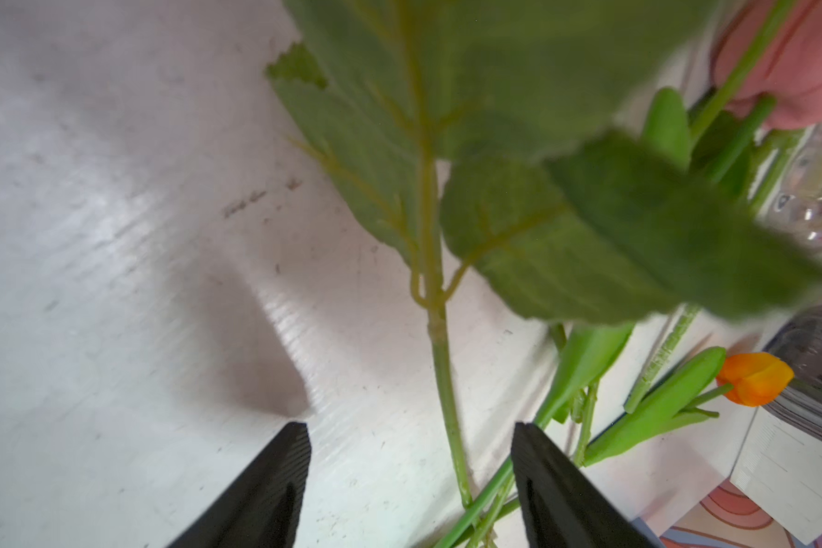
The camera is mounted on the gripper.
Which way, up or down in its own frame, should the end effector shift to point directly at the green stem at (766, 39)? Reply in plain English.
In the gripper's own frame, the vertical direction toward the green stem at (766, 39) is up.
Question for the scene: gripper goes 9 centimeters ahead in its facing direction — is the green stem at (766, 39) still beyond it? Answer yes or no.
no
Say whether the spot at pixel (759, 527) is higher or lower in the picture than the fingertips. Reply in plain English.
In the picture, the spot at pixel (759, 527) appears lower than the fingertips.
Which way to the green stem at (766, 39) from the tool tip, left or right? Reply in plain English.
To line up with the green stem at (766, 39), the gripper must shift right.
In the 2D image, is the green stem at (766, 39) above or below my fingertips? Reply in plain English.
The green stem at (766, 39) appears above the fingertips in the 2D image.
